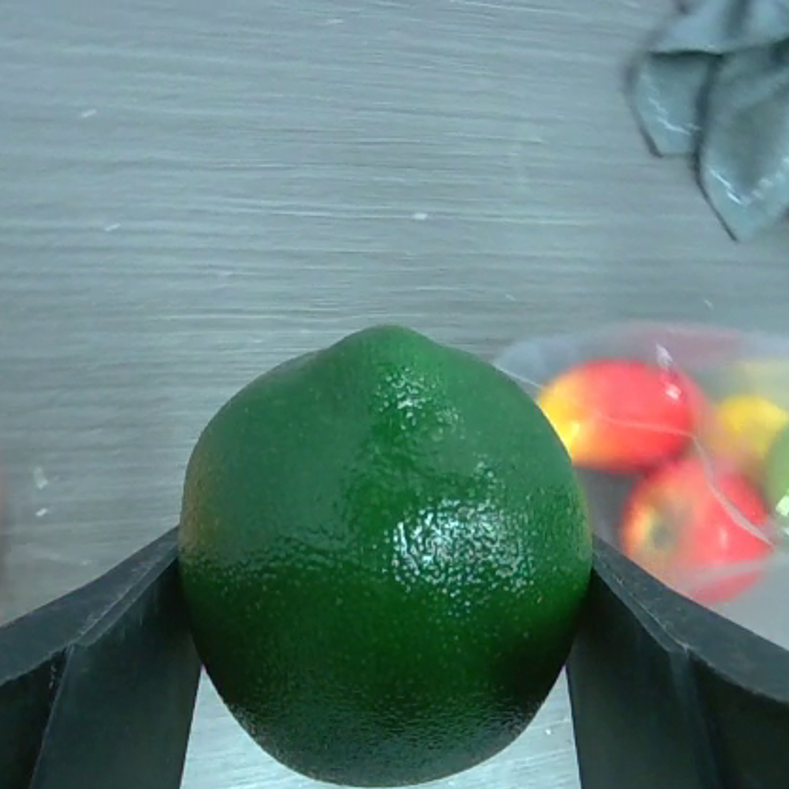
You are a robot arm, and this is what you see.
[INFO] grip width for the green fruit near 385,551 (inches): 2.6
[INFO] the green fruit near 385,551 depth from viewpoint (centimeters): 10.0
